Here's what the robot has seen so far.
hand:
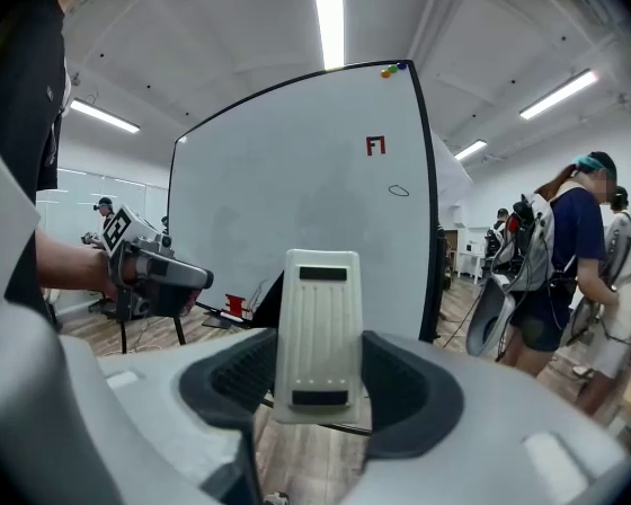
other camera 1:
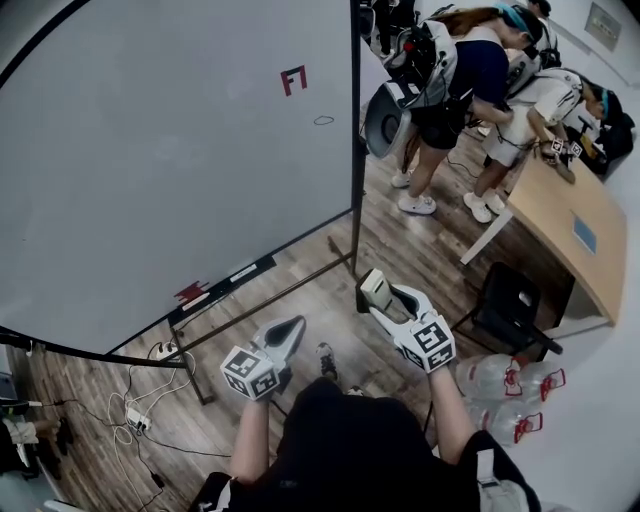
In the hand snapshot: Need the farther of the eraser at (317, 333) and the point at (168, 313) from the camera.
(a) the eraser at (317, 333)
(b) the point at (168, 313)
b
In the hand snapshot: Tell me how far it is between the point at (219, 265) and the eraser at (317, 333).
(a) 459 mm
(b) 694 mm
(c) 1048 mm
b
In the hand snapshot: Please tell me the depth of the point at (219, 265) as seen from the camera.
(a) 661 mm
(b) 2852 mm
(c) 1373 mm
a
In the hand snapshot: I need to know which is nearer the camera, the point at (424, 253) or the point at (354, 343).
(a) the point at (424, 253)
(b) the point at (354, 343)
b
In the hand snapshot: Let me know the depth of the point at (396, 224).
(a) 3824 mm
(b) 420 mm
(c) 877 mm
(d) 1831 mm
b
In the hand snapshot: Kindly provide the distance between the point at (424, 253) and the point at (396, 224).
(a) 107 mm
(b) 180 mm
a
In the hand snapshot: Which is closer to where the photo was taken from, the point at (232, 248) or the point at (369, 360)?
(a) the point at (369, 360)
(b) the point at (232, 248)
a
